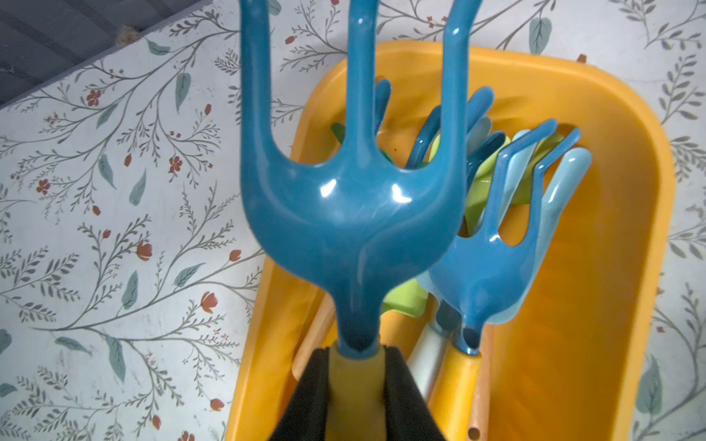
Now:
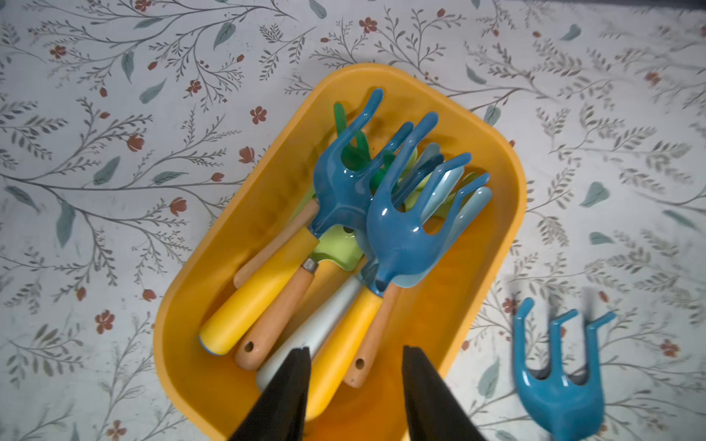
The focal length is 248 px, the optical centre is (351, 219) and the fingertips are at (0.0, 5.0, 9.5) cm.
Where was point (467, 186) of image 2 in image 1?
[548, 157]
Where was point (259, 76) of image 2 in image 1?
[234, 120]
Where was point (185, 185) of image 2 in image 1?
[207, 277]
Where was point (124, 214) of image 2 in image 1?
[162, 329]
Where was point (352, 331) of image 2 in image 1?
[454, 408]
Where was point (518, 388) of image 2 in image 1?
[697, 390]
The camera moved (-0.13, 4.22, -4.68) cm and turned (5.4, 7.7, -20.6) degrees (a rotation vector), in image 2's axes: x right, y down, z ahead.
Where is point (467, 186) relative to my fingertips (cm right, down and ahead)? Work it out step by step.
Same point in image 1: (548, 157)
Lens distortion: small
Without the rotation = (548, 157) rotated by (-5.4, -7.7, 20.6) degrees = (502, 245)
Shift in y = 245 - 186 = 59 px
Pixels from centre = 245 - 219 = 26 px
Depth = (focal length * move down - pixels from centre * move ahead) / shift = (248 * 4.22 - 26 * (-4.68)) / 59 = (1046.56 - (-121.68)) / 59 = 1168.24 / 59 = 19.8 cm
Right of the camera = (x - centre x) * depth / focal length = (467 - 351) * 19.8 / 248 = 9.3 cm
Down from the camera = (y - centre y) * depth / focal length = (186 - 219) * 19.8 / 248 = -2.6 cm
Offset = (right, down, depth) - fingertips = (9.3, -2.6, 19.8) - (0.0, 5.0, 9.5) = (9.3, -7.6, 10.3) cm
Between the fingers? no
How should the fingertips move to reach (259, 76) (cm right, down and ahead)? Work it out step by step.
Same point in image 1: (234, 120)
Lens distortion: small, but non-square pixels can throw off triangulation
Depth by eye ≈ 24.8 cm
Right of the camera ≈ -9.3 cm
Down from the camera ≈ -13.5 cm
Offset = (right, down, depth) - fingertips = (-9.3, -13.5, 24.8) - (0.0, 5.0, 9.5) = (-9.3, -18.5, 15.3) cm
Between the fingers? no
